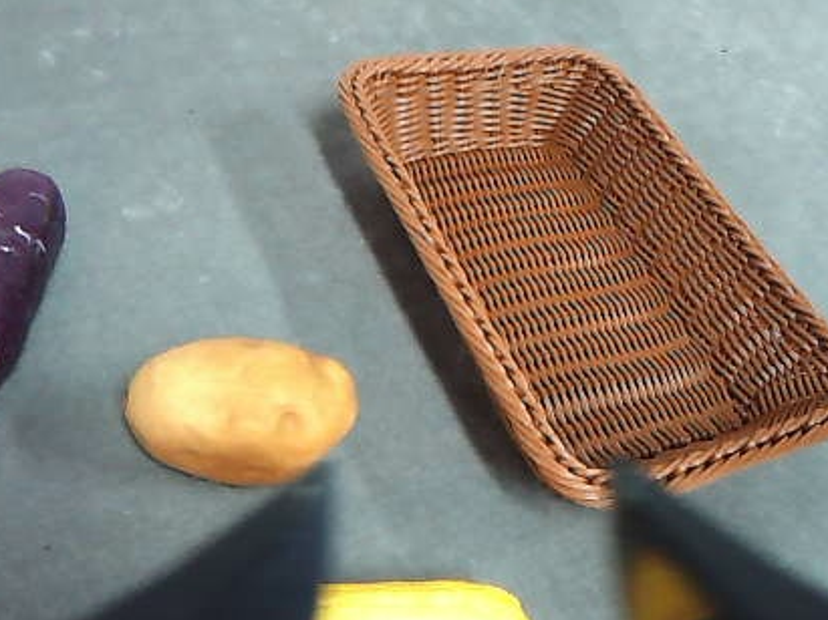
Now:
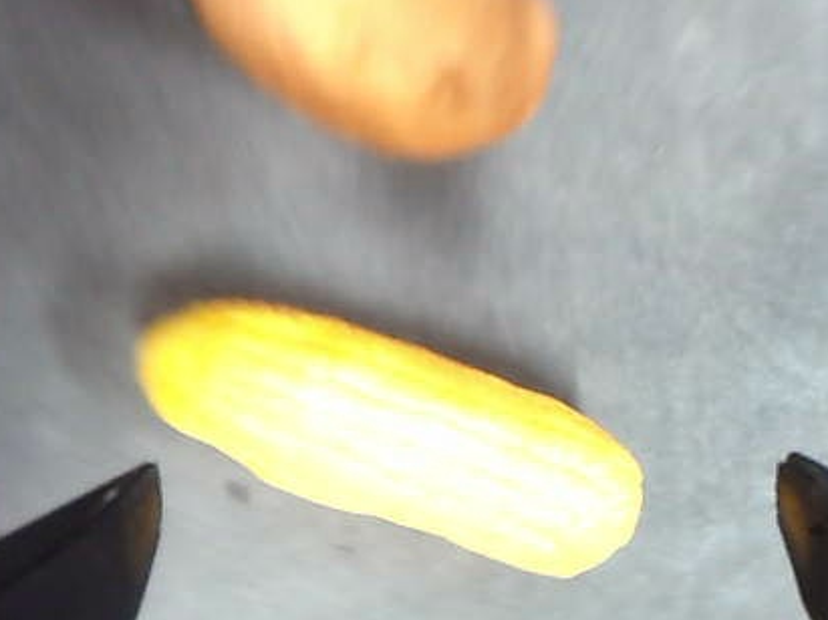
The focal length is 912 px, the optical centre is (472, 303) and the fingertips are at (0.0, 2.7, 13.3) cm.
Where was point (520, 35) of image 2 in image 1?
[322, 377]
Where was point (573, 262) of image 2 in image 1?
[440, 507]
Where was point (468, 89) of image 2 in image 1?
[301, 415]
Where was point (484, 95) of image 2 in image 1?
[312, 415]
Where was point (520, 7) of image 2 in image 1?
[317, 364]
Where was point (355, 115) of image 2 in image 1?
[242, 456]
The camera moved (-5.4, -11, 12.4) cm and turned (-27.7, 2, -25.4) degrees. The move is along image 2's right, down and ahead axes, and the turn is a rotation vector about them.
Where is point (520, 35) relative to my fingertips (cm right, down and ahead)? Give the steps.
Match in image 1: (322, 377)
Lens distortion: small
Without the rotation = (322, 377) rotated by (27.7, -2, 25.4) degrees = (359, -162)
Parallax in y = -162 - 35 = -197 px
Pixels from centre = -162 - 303 = -465 px
Depth = (focal length * move down - pixels from centre * move ahead) / parallax = (912 * (-11) - (-465) * 12.4) / (-197) = (-10032 - (-5766)) / (-197) = -4266 / (-197) = 21.7 cm
Right of the camera = (x - centre x) * depth / focal length = (520 - 472) * 21.7 / 912 = 1.1 cm
Down from the camera = (y - centre y) * depth / focal length = (35 - 303) * 21.7 / 912 = -6.4 cm
Offset = (right, down, depth) - fingertips = (1.1, -6.4, 21.7) - (0.0, 2.7, 13.3) = (1.1, -9.1, 8.4) cm
Would the fingertips close on that exact spot? no
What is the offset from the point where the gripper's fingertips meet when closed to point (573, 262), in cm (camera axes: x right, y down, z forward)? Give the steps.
Match in image 1: (440, 507)
Lens distortion: small
Without the rotation = (440, 507) rotated by (27.7, -2, 25.4) degrees = (421, 30)
Parallax in y = 30 - 262 = -232 px
Pixels from centre = 30 - 303 = -273 px
Depth = (focal length * move down - pixels from centre * move ahead) / parallax = (912 * (-11) - (-273) * 12.4) / (-232) = (-10032 - (-3385.2)) / (-232) = -6646.8 / (-232) = 28.7 cm
Right of the camera = (x - centre x) * depth / focal length = (573 - 472) * 28.7 / 912 = 3.2 cm
Down from the camera = (y - centre y) * depth / focal length = (262 - 303) * 28.7 / 912 = -1.3 cm
Offset = (right, down, depth) - fingertips = (3.2, -1.3, 28.7) - (0.0, 2.7, 13.3) = (3.2, -4.0, 15.4) cm
Would the fingertips close on that exact spot? no
